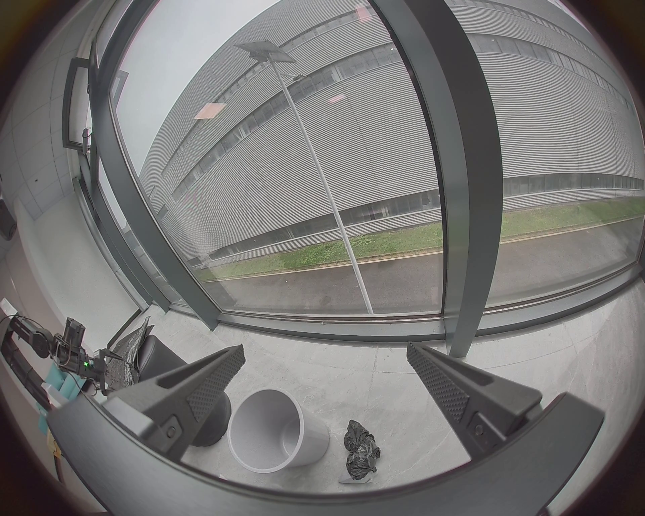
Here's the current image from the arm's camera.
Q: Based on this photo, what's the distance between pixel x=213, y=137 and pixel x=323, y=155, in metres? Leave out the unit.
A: 0.400
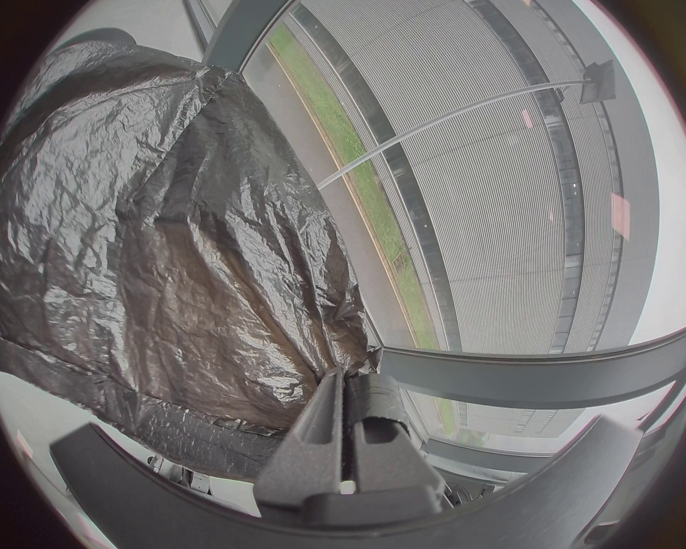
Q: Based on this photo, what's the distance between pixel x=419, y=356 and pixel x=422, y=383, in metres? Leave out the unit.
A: 0.135
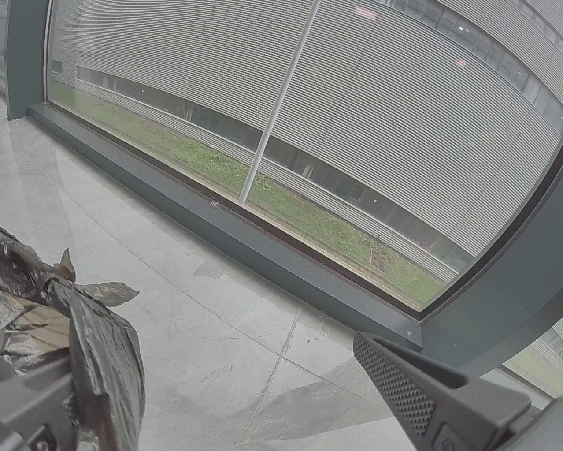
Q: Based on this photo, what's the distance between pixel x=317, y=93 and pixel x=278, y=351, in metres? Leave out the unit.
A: 0.405
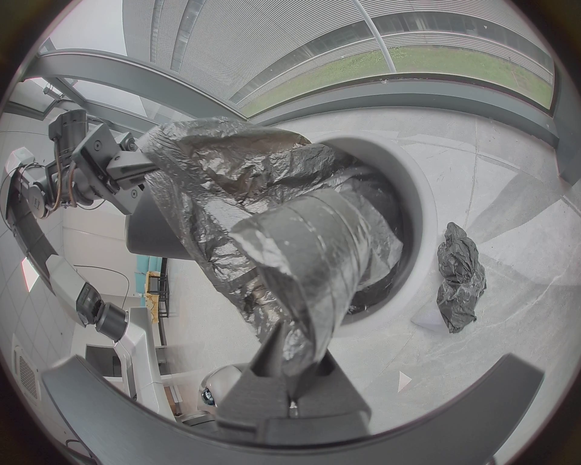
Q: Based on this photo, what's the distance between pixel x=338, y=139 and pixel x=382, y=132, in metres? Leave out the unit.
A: 0.310
